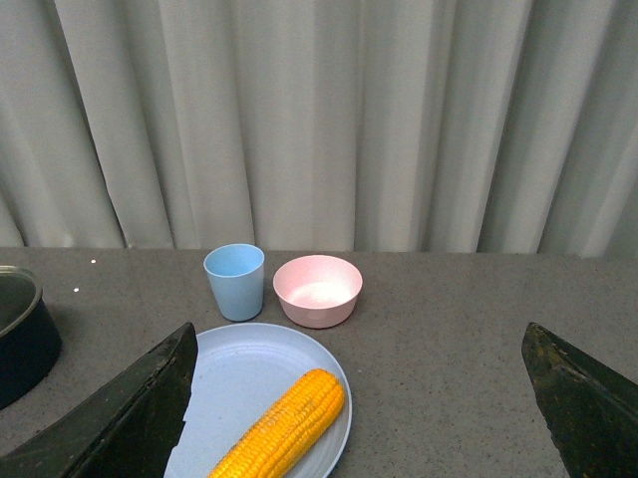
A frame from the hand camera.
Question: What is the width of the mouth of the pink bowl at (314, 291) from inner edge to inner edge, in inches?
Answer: 4.4 inches

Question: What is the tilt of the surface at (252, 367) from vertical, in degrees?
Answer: 89°

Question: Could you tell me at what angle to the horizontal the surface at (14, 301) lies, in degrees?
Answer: 54°

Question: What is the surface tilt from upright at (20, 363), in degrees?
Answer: 3°

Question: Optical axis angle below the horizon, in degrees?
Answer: 30°

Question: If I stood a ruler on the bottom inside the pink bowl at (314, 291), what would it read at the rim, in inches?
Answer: 1.7 inches

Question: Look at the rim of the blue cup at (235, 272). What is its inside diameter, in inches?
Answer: 2.8 inches

